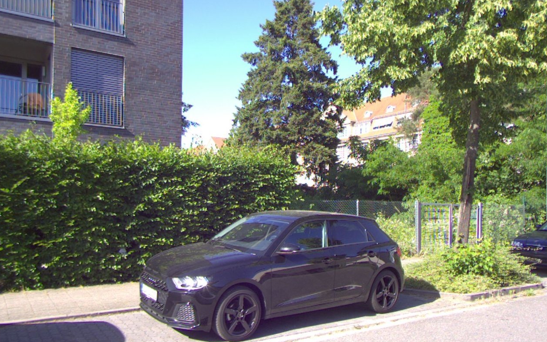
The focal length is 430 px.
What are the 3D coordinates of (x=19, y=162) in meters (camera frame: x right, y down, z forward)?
(-4.25, -0.14, 6.80)

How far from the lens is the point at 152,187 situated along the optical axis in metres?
8.12

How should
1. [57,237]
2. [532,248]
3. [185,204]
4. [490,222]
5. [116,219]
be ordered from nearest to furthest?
[57,237] < [116,219] < [185,204] < [532,248] < [490,222]

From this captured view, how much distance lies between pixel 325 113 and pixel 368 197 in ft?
57.1

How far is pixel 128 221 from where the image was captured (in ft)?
25.4

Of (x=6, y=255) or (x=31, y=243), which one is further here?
(x=31, y=243)

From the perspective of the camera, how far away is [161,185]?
8.23m

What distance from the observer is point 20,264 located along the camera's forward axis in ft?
22.1

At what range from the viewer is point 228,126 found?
43.4 metres

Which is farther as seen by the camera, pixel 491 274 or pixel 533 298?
pixel 491 274

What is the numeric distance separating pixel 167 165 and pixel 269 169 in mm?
2403

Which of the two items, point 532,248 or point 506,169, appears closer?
point 532,248

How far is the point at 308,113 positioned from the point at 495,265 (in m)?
29.2

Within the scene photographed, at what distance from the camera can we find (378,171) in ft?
70.6

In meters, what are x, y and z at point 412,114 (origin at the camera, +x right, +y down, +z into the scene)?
(7.45, -2.91, 24.25)

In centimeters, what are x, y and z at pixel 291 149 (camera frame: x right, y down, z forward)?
(142, -168, 3588)

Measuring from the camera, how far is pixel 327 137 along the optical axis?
3693 centimetres

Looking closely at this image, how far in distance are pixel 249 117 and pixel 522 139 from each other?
74.3ft

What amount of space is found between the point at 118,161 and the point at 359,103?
4597 millimetres

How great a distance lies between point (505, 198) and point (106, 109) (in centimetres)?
1624

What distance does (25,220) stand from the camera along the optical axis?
22.3ft

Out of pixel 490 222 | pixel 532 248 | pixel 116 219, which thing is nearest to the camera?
pixel 116 219

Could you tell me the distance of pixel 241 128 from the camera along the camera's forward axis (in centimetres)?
3909
